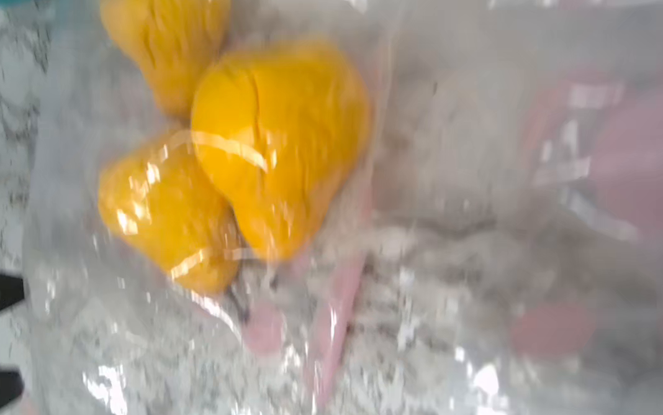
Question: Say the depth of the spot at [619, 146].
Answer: 160 mm

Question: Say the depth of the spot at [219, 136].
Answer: 150 mm

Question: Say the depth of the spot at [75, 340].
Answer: 272 mm

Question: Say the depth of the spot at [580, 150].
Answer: 165 mm

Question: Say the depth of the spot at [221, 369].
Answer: 216 mm

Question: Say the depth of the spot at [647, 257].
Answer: 154 mm

